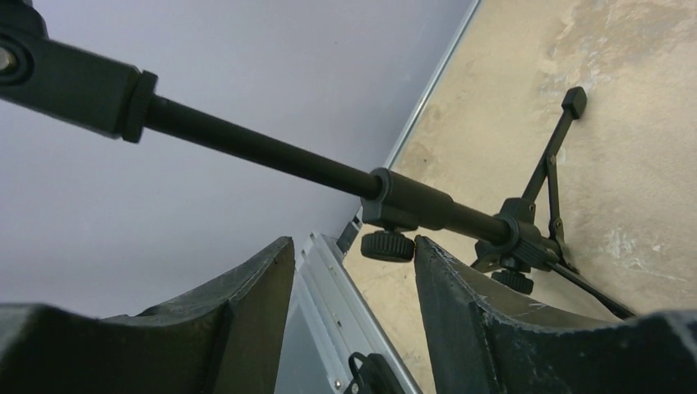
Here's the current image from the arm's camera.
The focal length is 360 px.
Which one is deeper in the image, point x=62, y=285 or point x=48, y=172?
Looks like point x=62, y=285.
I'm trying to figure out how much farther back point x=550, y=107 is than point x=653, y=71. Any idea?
By about 50 millimeters.
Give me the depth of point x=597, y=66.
Roughly 243 millimeters.
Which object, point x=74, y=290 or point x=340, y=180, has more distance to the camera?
The more distant is point x=74, y=290.
